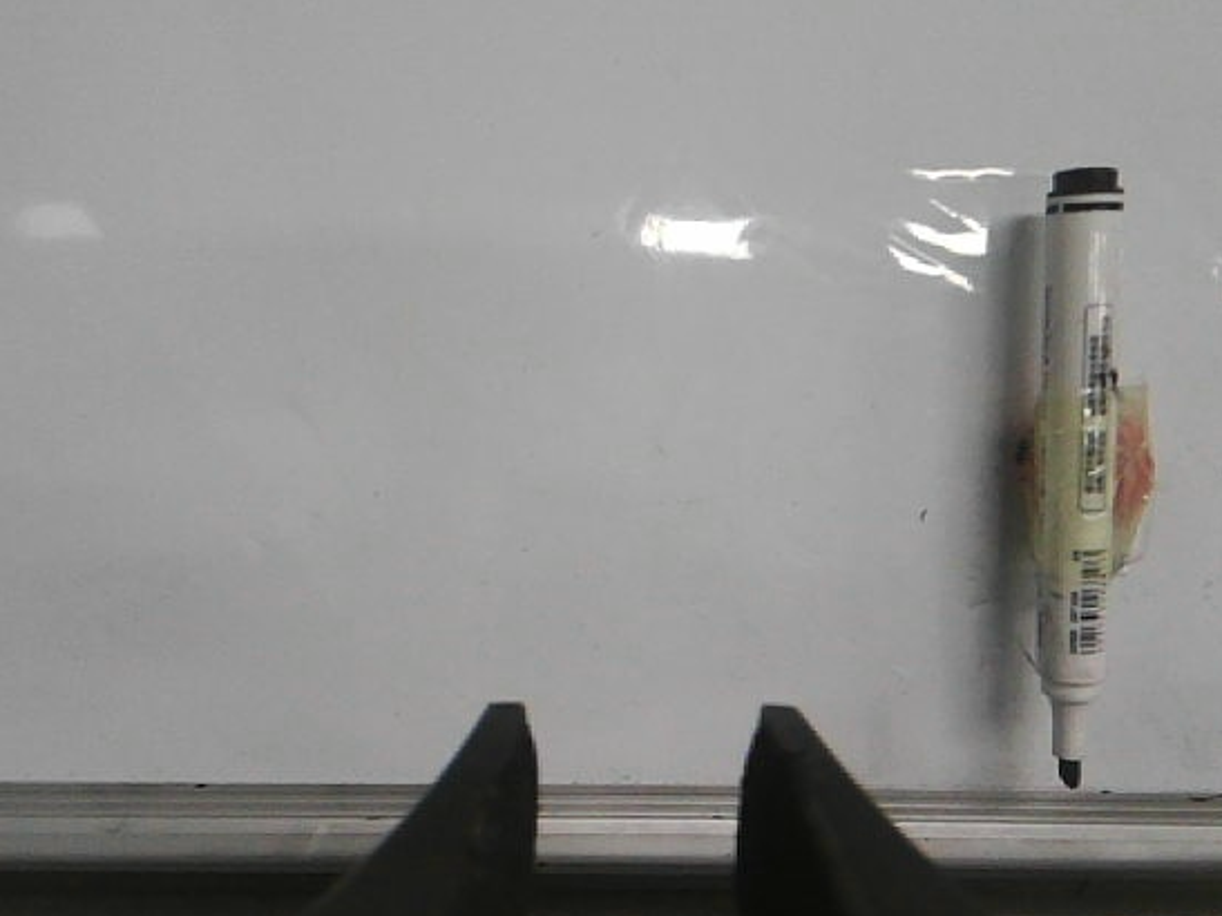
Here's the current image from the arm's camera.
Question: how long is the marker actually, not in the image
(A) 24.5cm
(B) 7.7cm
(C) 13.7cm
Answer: (C) 13.7cm

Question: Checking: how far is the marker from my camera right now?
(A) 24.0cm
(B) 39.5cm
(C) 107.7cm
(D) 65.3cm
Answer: (A) 24.0cm

